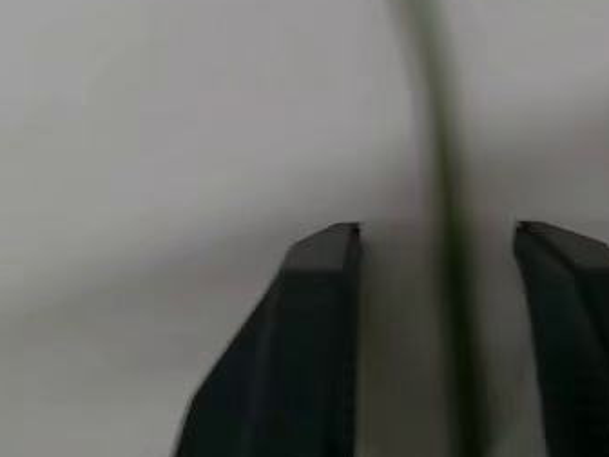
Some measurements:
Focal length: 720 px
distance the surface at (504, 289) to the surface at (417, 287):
0.5 inches
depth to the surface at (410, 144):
4.3 inches
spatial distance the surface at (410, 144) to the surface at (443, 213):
0.5 inches
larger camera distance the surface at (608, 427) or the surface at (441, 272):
The surface at (441, 272)
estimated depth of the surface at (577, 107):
4.2 inches
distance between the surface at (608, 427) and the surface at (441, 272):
1.7 inches
